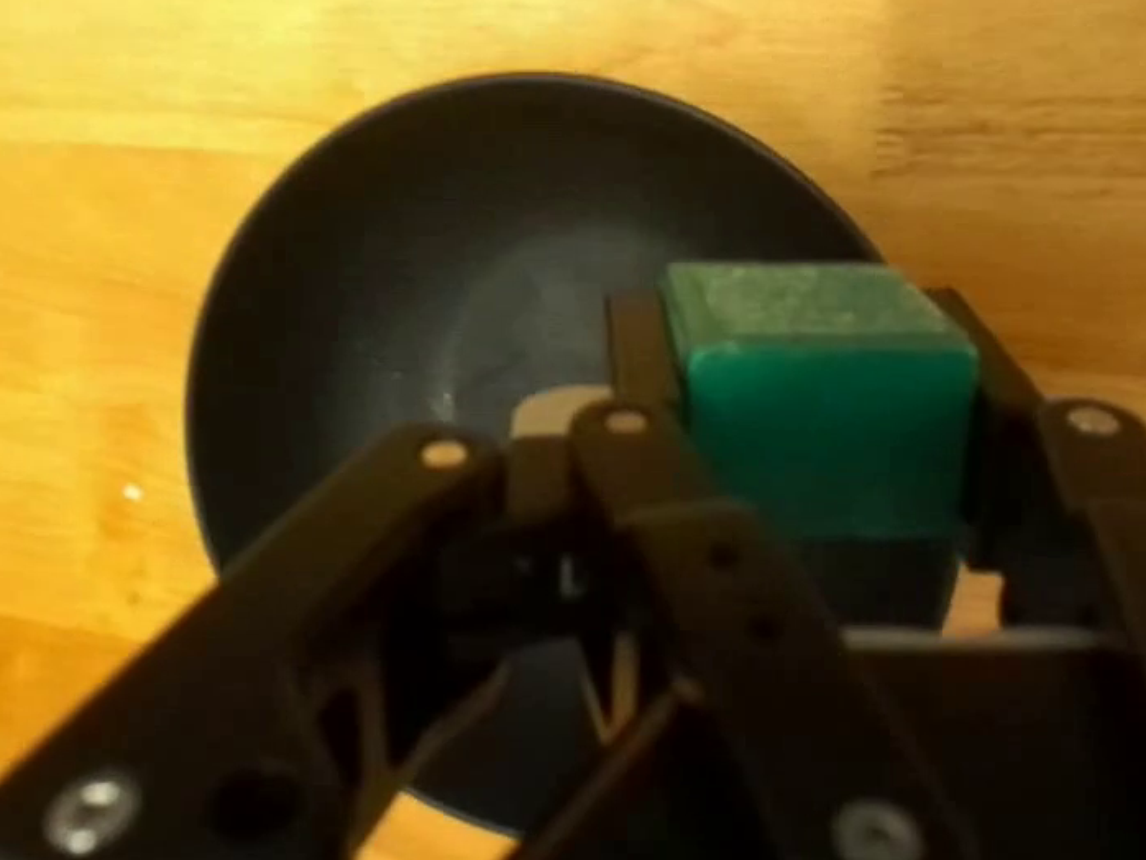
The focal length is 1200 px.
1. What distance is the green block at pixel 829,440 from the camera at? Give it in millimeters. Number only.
141
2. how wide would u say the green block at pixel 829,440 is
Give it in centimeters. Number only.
3.4
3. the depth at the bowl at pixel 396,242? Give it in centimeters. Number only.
28.1
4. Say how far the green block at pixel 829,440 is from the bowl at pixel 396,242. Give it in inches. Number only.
6.3
